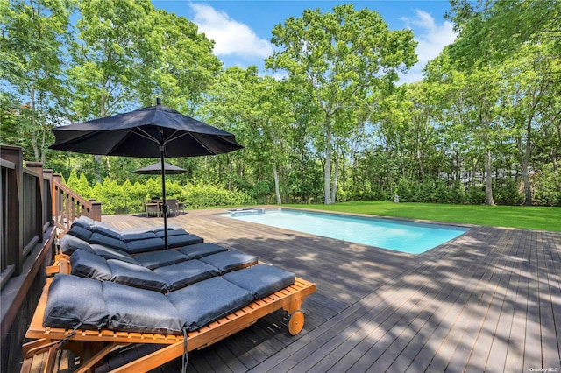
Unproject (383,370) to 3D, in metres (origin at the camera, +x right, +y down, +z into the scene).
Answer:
(0.73, 1.31, 1.71)

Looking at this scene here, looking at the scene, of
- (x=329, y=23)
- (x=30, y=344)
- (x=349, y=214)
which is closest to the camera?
(x=30, y=344)

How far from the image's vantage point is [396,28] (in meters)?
13.6

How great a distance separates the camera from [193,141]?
421 cm

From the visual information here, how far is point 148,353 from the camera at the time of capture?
1.90 m

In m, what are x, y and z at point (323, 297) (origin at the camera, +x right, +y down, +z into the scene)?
(0.51, 1.30, 2.81)

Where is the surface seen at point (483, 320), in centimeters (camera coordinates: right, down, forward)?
(197, 131, 233)

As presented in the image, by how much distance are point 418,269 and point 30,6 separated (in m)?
18.5

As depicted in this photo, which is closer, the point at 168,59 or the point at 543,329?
the point at 543,329

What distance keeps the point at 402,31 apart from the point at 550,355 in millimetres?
15699

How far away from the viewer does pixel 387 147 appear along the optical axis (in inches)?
817

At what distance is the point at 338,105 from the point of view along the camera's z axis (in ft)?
49.6

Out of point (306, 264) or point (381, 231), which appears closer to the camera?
point (306, 264)

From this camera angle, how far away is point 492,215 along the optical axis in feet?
31.0

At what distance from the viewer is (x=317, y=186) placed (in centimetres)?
1997

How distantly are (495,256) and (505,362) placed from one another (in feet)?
10.9

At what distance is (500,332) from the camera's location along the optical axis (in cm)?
216

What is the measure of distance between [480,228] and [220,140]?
7.53 m

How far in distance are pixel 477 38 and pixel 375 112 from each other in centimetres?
772

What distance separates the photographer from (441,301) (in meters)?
2.71

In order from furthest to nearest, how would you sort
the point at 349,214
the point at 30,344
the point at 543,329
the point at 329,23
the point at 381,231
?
the point at 329,23 > the point at 349,214 > the point at 381,231 > the point at 543,329 > the point at 30,344

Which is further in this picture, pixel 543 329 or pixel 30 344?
pixel 543 329

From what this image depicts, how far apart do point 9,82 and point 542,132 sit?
27.4m
